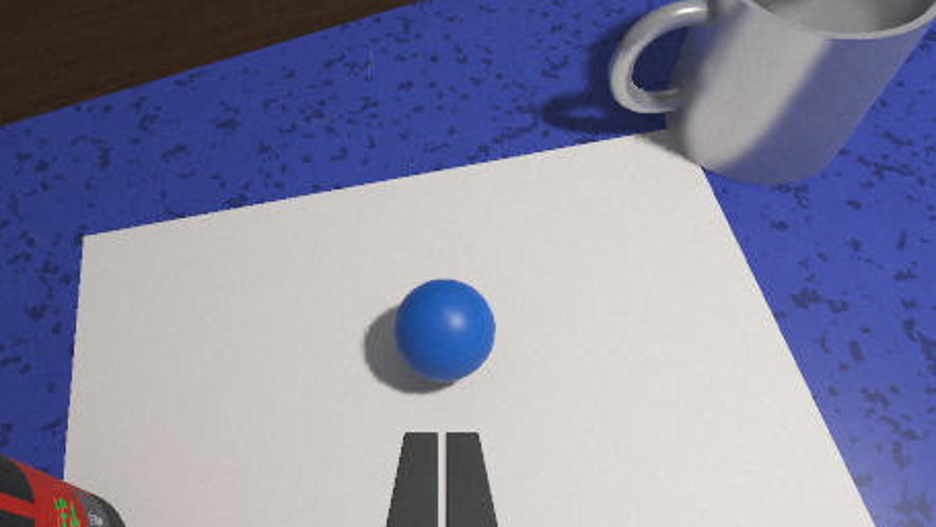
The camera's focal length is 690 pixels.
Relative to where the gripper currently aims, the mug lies 0.128 m right and 0.046 m up.
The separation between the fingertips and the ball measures 0.141 m.
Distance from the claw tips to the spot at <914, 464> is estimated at 0.232 m.
